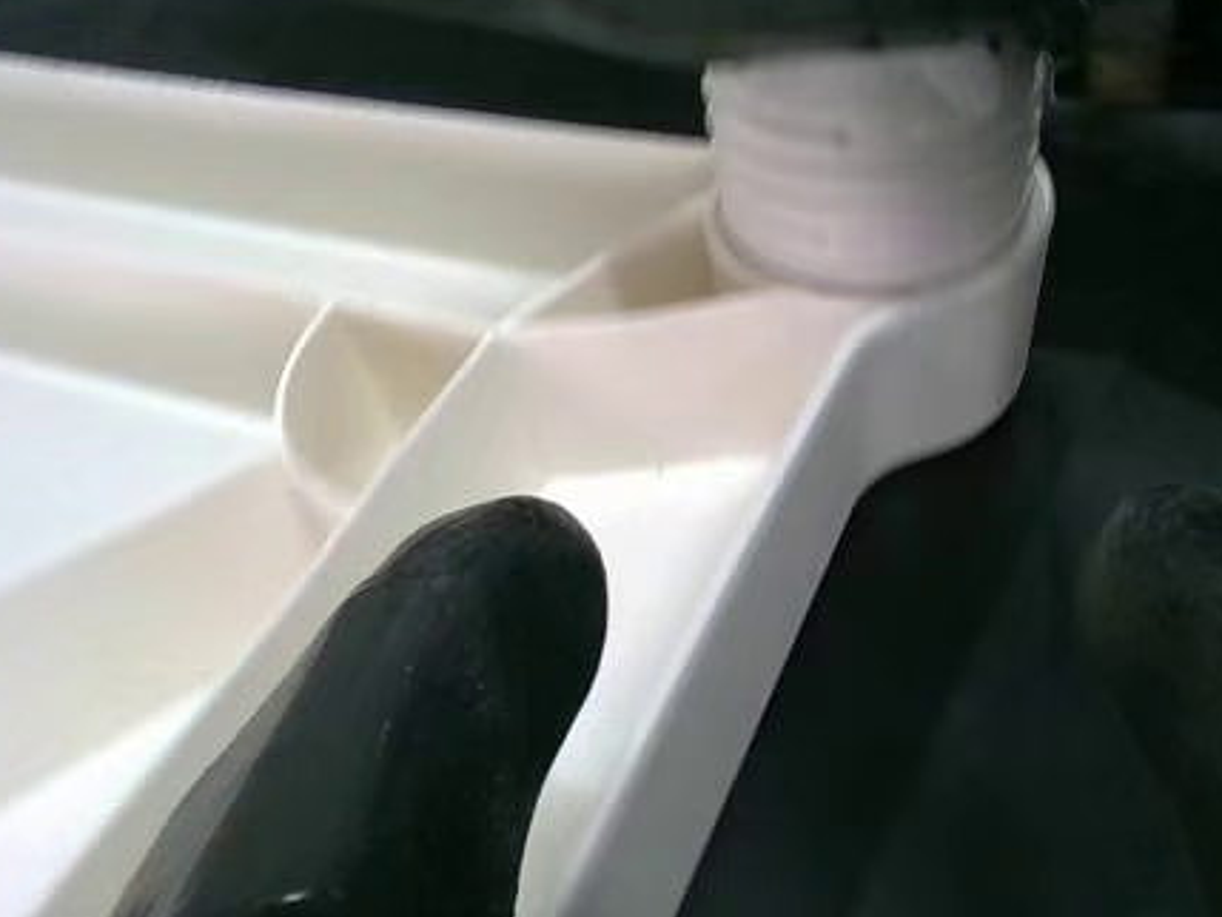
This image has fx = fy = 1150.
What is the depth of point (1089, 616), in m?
0.101
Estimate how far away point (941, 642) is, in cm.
15.2
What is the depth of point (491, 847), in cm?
7.2
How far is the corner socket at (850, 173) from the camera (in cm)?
14.6
